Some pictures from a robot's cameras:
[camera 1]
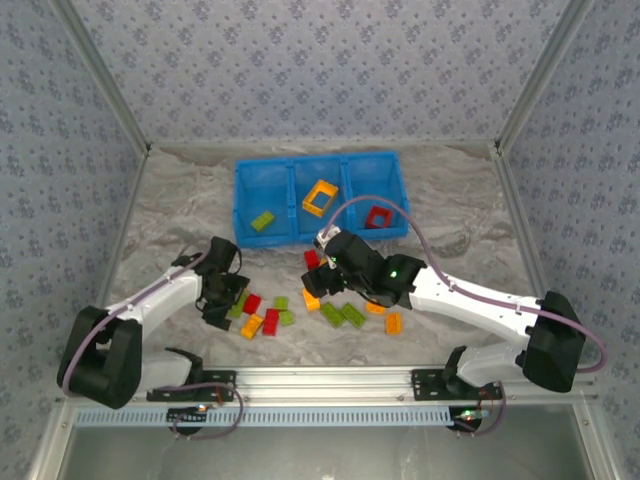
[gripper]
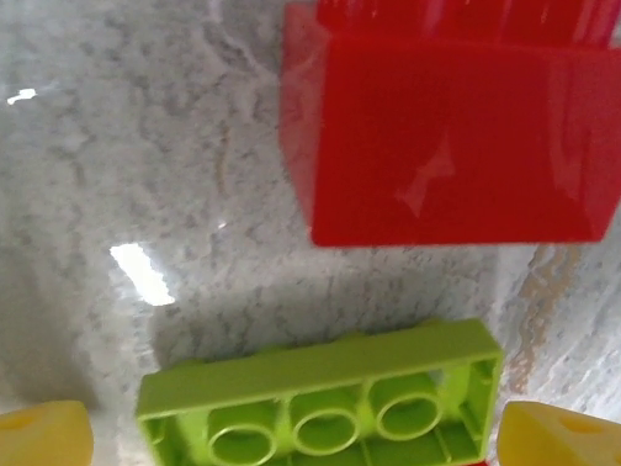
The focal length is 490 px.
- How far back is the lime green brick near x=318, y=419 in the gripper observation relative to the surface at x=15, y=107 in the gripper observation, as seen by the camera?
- approx. 1.1in
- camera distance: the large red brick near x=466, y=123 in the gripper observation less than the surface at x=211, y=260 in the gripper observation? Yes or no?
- yes
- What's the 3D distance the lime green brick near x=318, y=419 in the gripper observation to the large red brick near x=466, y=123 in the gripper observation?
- approx. 2.7in
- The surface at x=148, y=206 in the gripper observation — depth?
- approx. 2.9in
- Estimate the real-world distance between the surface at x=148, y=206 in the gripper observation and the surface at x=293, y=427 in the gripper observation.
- approx. 1.9in
